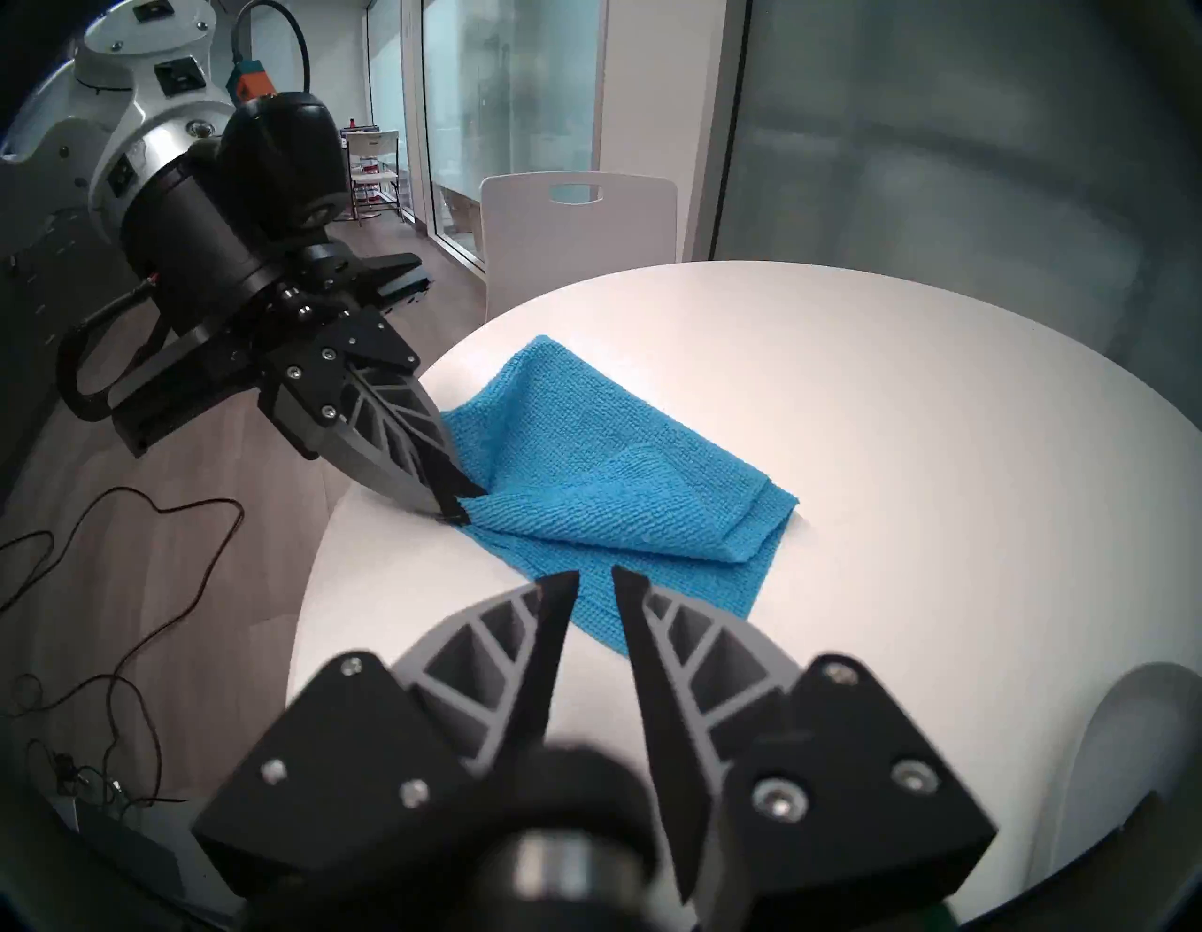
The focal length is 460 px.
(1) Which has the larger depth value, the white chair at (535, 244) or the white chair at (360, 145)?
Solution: the white chair at (360, 145)
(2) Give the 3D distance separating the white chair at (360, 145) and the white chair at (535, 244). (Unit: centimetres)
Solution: 419.7 centimeters
